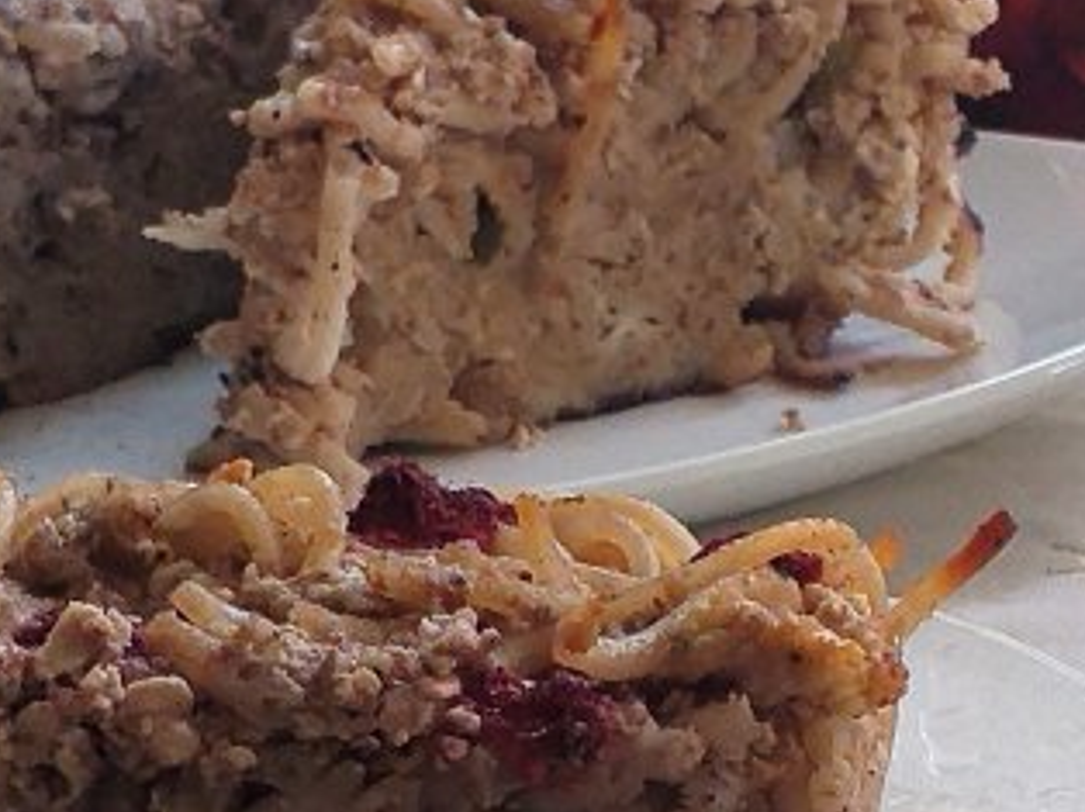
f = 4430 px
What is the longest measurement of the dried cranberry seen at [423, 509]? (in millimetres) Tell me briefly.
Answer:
The longest measurement of the dried cranberry seen at [423, 509] is around 15 millimeters.
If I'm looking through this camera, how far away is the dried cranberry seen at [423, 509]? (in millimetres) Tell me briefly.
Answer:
In camera coordinates, the dried cranberry seen at [423, 509] has a depth of 413 millimeters.
